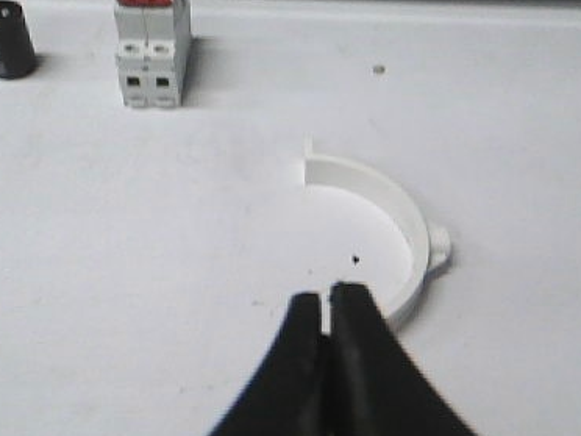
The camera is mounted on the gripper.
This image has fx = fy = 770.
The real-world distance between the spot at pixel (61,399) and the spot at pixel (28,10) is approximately 32 cm.
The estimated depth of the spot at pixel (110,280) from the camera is 40 cm.
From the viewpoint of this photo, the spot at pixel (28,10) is 56 cm away.
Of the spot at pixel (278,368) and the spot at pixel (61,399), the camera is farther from the spot at pixel (61,399).
